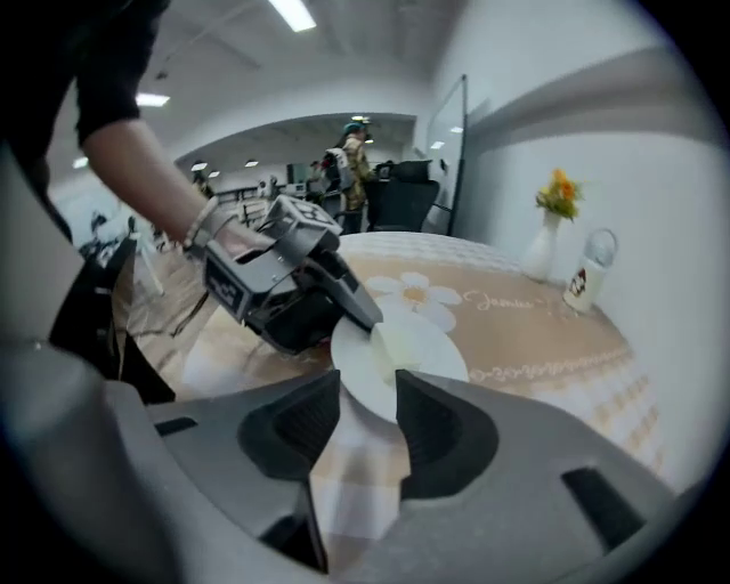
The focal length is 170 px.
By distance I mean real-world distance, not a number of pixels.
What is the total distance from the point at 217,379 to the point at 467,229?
5.605ft

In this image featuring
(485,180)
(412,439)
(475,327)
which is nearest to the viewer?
(412,439)

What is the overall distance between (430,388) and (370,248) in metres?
0.45

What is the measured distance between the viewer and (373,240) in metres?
0.57

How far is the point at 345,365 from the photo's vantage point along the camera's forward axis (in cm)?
14.1

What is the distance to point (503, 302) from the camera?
11.26 inches

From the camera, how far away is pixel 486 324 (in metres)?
0.23

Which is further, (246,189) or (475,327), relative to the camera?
(246,189)

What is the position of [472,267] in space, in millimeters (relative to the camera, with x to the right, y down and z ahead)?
(288, -55, 424)

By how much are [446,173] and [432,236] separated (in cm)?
76.3

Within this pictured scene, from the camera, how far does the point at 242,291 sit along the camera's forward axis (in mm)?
108

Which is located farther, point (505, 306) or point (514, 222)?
point (514, 222)

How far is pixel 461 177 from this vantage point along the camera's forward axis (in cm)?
84.5

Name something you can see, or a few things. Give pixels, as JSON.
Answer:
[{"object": "plate", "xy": [412, 341]}]

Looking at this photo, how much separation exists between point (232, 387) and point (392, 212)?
140.1 centimetres

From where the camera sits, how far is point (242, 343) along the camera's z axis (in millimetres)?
181

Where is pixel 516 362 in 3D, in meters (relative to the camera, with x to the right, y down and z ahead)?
(0.194, 0.097, 0.172)

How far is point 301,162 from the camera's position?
12.514 ft
